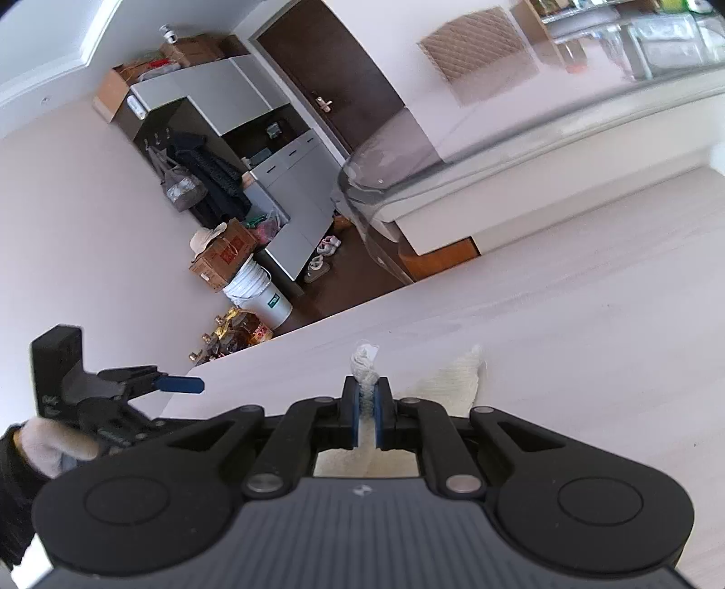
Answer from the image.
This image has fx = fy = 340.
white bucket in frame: True
